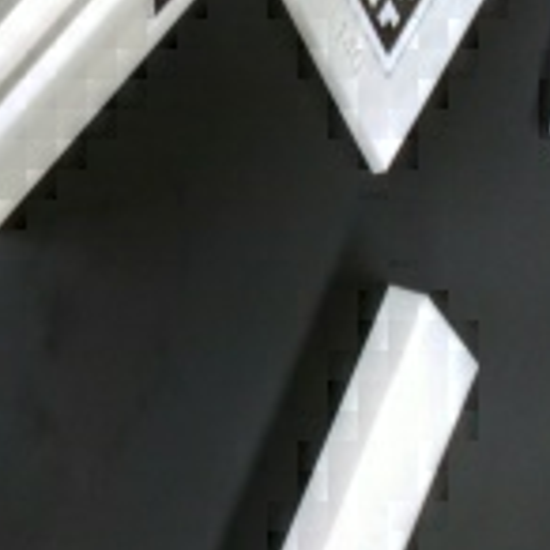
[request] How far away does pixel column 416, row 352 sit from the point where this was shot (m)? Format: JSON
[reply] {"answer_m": 0.177}
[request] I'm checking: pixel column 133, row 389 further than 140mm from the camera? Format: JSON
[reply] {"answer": true}
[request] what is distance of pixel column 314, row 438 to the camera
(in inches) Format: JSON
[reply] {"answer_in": 8.0}
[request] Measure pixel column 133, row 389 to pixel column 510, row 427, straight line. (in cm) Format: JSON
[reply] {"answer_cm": 13.2}
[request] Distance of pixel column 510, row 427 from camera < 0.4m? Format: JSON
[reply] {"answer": true}
